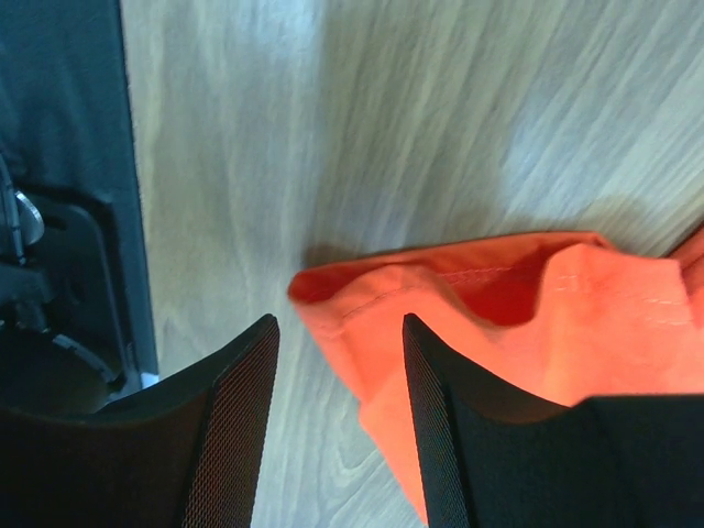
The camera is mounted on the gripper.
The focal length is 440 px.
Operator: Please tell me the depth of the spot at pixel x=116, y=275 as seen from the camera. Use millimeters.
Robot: 183 mm
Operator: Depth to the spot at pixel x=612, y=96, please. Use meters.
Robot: 0.112 m
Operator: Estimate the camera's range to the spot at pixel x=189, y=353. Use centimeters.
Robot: 21.1 cm
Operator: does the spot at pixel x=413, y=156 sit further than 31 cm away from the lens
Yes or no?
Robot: no
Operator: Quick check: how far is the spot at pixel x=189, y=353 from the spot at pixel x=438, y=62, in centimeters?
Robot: 17.1 cm
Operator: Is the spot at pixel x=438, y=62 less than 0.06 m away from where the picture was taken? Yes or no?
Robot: no
